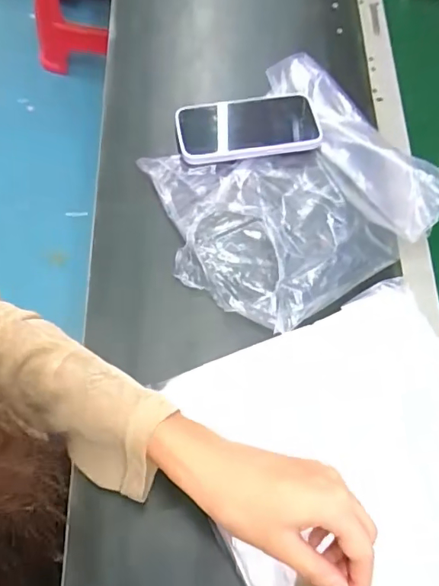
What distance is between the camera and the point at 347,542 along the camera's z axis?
0.923 ft

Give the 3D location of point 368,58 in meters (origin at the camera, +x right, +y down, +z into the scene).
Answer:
(0.177, -0.273, 0.644)

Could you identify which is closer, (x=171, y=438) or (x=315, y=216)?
(x=171, y=438)

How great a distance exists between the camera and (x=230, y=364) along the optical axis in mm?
445

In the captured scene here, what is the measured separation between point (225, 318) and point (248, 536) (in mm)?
217

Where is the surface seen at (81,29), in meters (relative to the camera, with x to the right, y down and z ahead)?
(-0.384, -0.723, 1.526)

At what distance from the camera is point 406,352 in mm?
446

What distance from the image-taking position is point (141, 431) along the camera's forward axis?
1.008ft

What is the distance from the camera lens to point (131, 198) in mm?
542

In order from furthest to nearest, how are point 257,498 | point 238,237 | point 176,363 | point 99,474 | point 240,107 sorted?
point 240,107, point 238,237, point 176,363, point 99,474, point 257,498

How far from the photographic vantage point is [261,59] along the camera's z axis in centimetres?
63.6

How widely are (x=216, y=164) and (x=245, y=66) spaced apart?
160 millimetres

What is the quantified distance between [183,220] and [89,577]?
0.33 meters

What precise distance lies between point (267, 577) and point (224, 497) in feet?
0.40

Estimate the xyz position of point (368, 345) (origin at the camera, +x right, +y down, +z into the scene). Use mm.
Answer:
(135, 49, 455)

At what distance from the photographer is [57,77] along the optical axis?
5.546 feet

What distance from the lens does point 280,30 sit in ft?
2.07

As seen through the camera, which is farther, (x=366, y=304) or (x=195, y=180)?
(x=195, y=180)

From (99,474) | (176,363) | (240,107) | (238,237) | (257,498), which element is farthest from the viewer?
(240,107)

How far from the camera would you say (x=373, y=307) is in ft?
1.51

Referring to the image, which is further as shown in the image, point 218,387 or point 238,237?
point 238,237

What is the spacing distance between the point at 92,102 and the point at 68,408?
57.92 inches

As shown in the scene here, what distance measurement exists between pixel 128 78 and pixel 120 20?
0.239 feet
